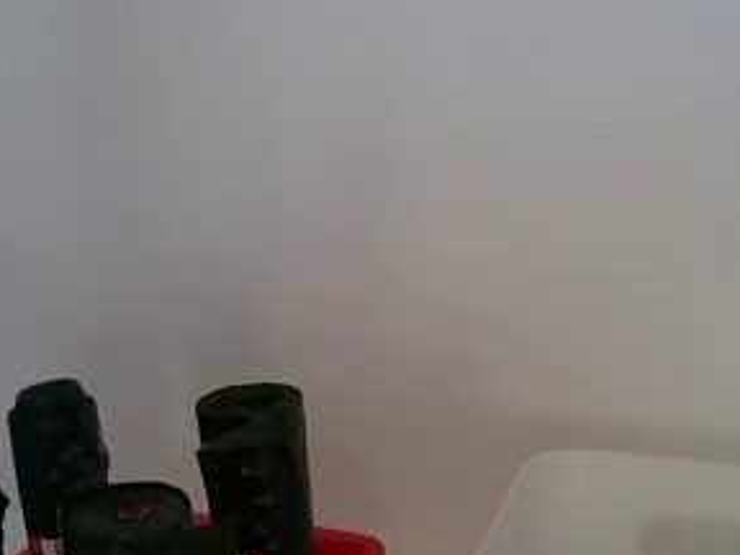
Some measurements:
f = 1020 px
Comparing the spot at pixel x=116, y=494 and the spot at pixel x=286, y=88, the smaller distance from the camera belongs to the spot at pixel x=116, y=494.
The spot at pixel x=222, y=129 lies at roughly 57 cm from the camera.
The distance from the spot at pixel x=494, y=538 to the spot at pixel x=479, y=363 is 16 cm.
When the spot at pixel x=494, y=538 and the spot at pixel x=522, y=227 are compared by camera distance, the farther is the spot at pixel x=522, y=227.
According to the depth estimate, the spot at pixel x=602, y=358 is 54 cm from the camera.
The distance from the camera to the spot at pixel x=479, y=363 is 56 cm.
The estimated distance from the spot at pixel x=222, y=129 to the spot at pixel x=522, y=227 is 17 cm.
